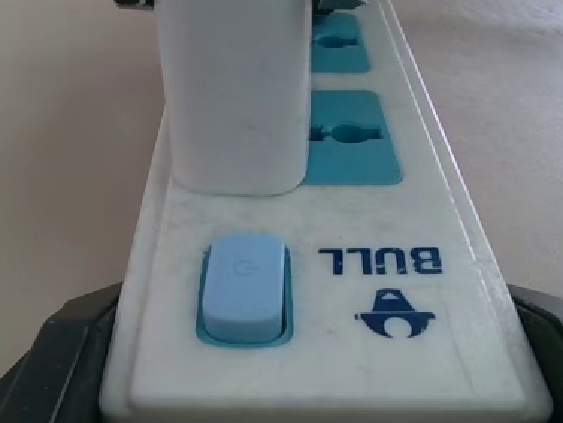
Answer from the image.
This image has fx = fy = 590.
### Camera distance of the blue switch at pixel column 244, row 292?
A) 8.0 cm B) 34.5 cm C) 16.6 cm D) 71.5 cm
A) 8.0 cm

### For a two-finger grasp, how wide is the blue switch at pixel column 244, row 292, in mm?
12 mm

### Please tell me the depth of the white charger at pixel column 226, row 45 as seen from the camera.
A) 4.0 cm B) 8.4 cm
B) 8.4 cm

